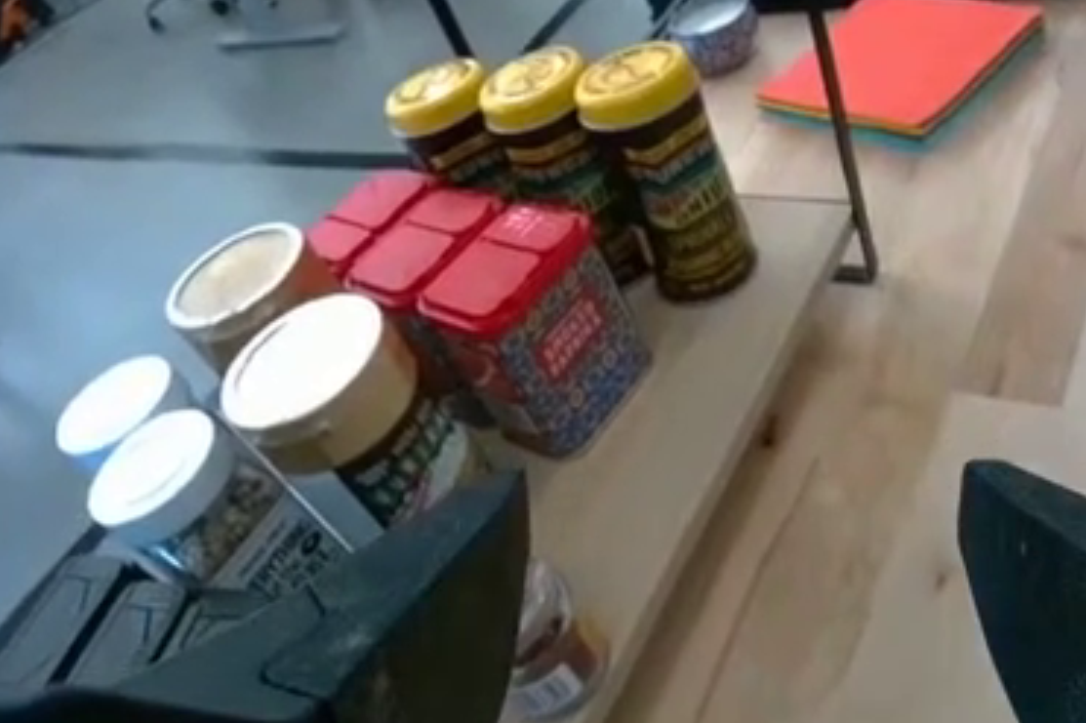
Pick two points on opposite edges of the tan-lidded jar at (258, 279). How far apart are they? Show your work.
Actual span ≈ 5.4 cm
Edges: (182, 335), (305, 245)
Span in the image = √((305 − 182)² + (335 − 245)²) = 152 px
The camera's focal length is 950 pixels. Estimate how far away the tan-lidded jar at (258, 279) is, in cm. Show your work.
Depth = focal length × actual span ÷ span in the image = 950 × 5.4 ÷ 152 = 33.8 cm
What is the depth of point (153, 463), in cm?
29.6
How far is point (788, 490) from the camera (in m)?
0.398
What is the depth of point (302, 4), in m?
3.819
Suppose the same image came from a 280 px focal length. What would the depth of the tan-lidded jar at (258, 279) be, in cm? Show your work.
Depth = focal length × actual span ÷ span in the image = 280 × 5.4 ÷ 152 = 9.9 cm
